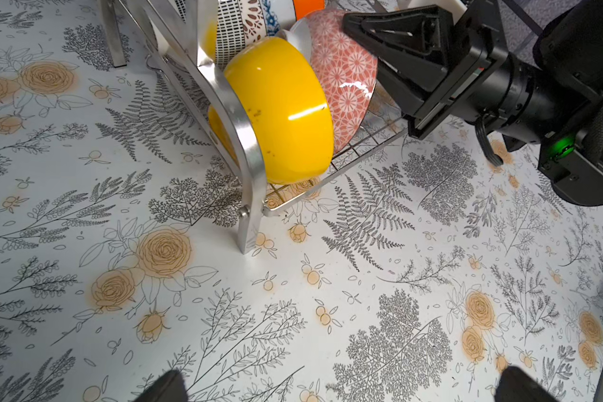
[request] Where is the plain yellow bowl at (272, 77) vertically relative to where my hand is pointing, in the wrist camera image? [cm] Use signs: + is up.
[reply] +6.0
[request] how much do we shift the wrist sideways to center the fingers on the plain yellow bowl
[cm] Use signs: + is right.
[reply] -4.5
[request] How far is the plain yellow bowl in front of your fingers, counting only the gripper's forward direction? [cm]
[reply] 16.8
